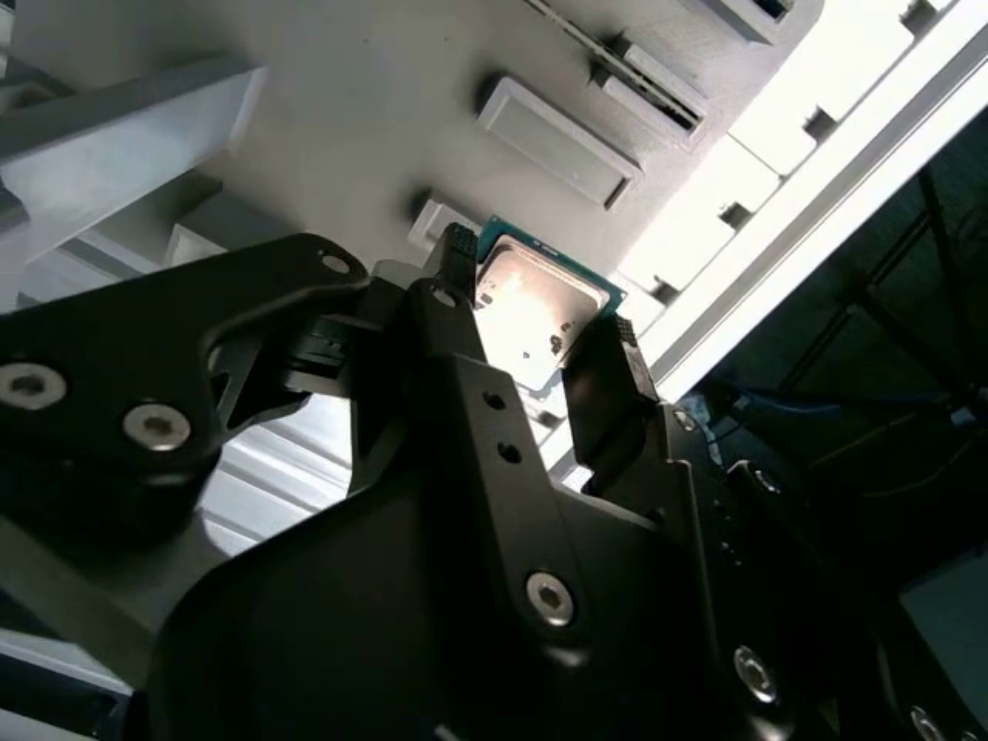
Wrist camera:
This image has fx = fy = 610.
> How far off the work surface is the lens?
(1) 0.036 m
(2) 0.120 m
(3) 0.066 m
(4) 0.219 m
(4) 0.219 m
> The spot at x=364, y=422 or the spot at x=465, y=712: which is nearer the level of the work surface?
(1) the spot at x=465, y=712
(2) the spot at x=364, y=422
(2) the spot at x=364, y=422
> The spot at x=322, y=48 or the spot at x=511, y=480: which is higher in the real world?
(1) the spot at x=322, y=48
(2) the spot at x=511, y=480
(2) the spot at x=511, y=480
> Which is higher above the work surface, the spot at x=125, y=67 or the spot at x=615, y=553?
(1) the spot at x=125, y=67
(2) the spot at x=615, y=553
(2) the spot at x=615, y=553
